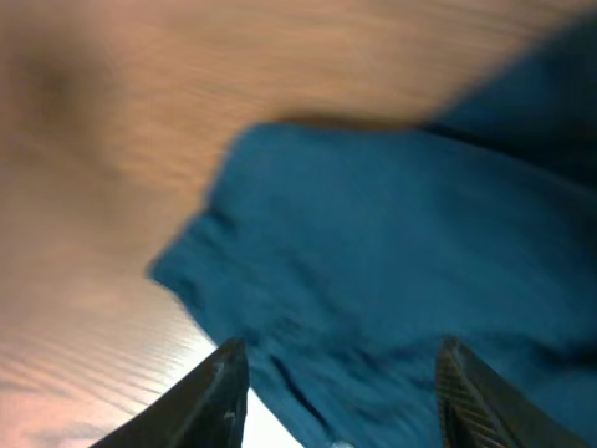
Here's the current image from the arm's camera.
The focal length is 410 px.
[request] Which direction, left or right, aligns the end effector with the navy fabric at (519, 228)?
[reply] Right.
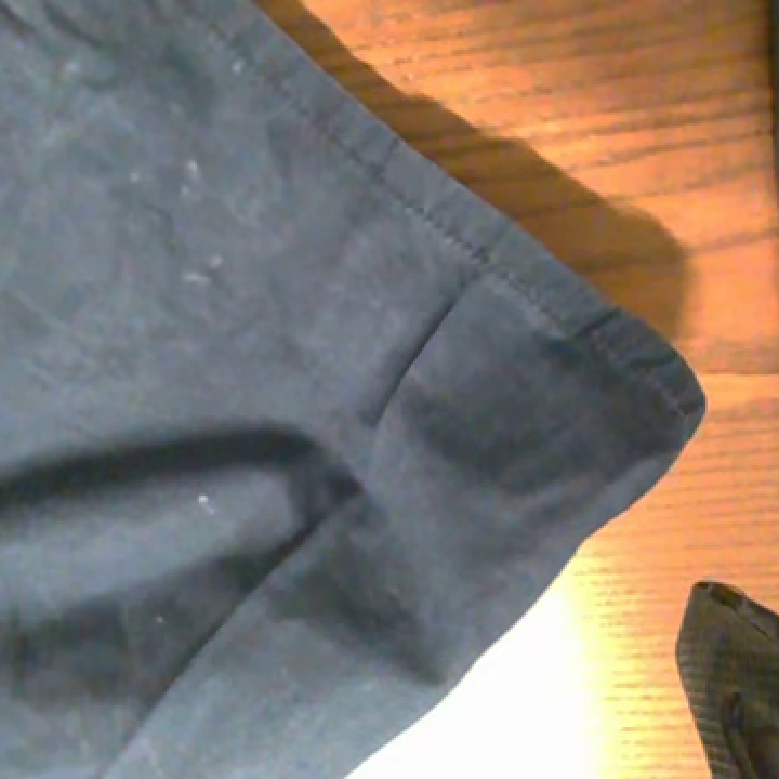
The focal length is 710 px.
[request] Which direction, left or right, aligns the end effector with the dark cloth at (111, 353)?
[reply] Left.
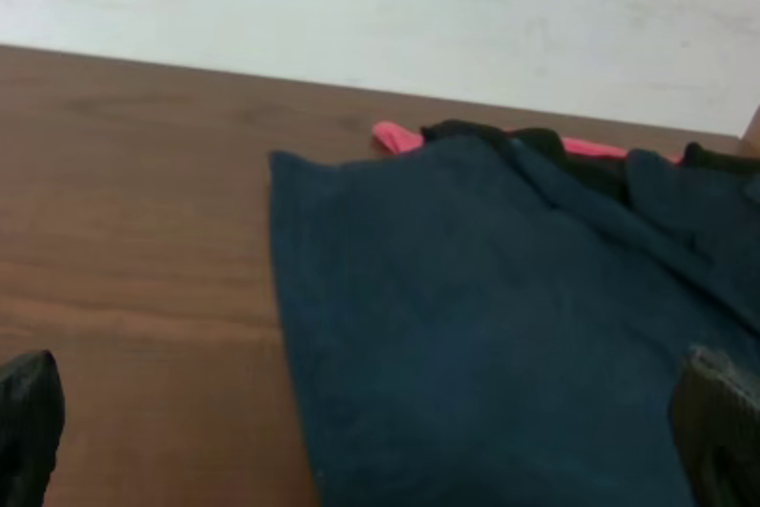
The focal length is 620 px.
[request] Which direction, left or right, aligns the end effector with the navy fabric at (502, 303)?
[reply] Right.
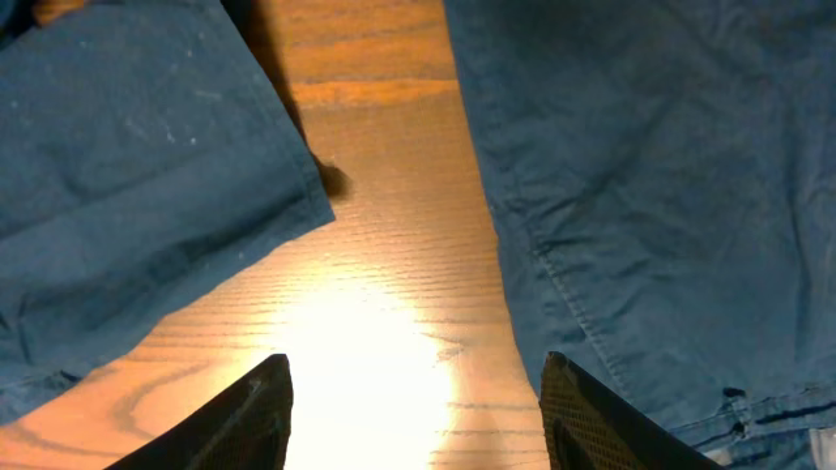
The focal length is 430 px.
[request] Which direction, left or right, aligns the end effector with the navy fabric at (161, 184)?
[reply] Left.
